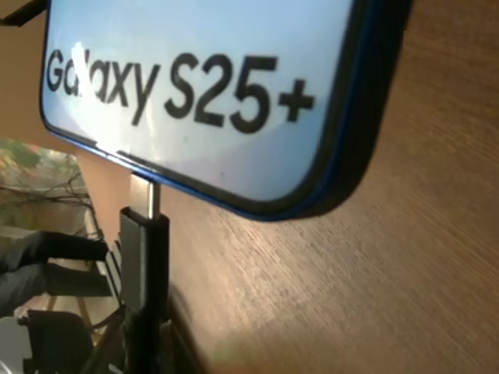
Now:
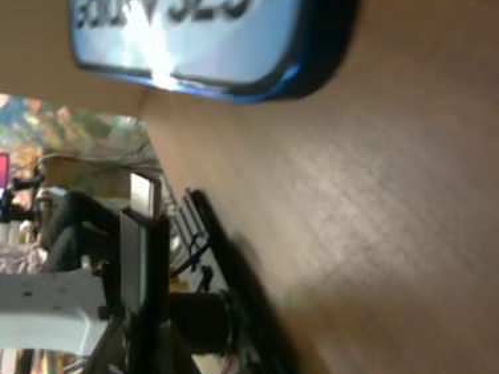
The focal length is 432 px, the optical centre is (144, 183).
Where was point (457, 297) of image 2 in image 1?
[378, 360]
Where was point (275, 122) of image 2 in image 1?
hidden
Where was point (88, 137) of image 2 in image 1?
[14, 165]
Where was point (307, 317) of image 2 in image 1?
[236, 372]
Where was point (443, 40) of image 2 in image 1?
hidden
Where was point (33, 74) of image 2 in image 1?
out of view
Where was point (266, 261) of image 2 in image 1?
[197, 313]
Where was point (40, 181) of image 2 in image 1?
out of view
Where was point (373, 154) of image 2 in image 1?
hidden
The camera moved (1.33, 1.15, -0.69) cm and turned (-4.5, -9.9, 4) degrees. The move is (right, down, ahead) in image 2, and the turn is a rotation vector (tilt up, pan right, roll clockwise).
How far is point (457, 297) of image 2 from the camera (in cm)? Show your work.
In image 1: (378, 360)
Lens distortion: small
Without the rotation = (378, 360) rotated by (4.5, 9.9, -4) degrees = (489, 319)
Parallax in x = 489 - 457 = 32 px
Pixels from centre = 489 - 144 = 345 px
Depth = (focal length * move right - pixels from centre * move ahead) / parallax = (432 * 1.33 - 345 * (-0.69)) / 32 = (574.56 - (-238.05)) / 32 = 812.61 / 32 = 25.4 cm
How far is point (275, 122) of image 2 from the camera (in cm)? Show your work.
In image 1: hidden, so can't triangulate
Estimated depth: about 44.8 cm
